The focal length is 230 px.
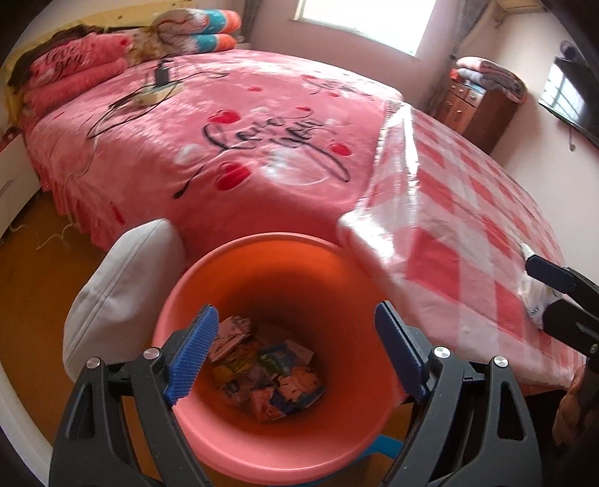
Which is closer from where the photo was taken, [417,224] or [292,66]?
[417,224]

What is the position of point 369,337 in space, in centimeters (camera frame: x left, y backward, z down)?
(-7.3, -20.6, 9.1)

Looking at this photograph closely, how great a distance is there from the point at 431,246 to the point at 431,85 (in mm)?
2690

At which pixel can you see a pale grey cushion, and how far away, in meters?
(119, 284), 0.199 meters

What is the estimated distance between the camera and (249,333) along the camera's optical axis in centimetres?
26.1

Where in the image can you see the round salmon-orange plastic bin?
(239, 446)

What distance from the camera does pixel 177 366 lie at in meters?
0.07

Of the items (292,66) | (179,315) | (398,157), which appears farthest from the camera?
(292,66)

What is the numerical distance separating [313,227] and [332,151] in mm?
207

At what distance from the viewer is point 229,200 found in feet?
0.94

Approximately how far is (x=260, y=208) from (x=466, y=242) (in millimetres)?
239

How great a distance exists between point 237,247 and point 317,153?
0.866 ft

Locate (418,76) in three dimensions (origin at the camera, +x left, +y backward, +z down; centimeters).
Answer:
(-134.0, -173.9, -184.2)

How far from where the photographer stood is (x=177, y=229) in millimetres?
305

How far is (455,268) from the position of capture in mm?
156

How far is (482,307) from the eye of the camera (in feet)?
0.45

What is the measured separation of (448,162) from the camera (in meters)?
0.29

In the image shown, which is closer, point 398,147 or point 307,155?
point 398,147

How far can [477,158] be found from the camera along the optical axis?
1.250ft
